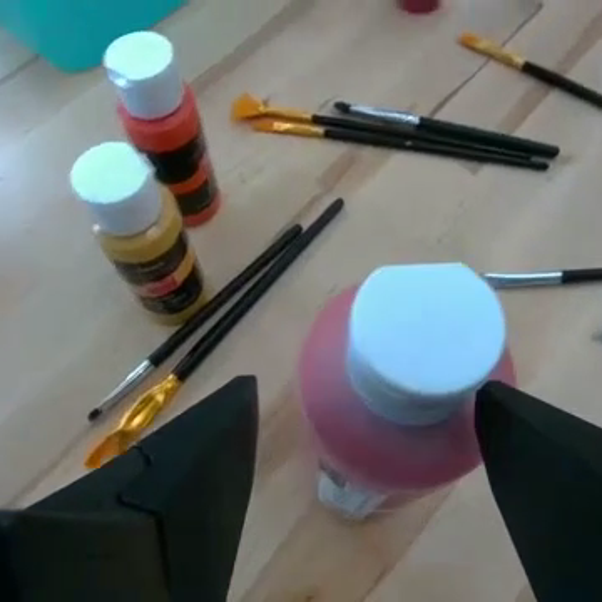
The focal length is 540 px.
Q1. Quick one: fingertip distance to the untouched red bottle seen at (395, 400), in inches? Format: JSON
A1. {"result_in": 0.3}

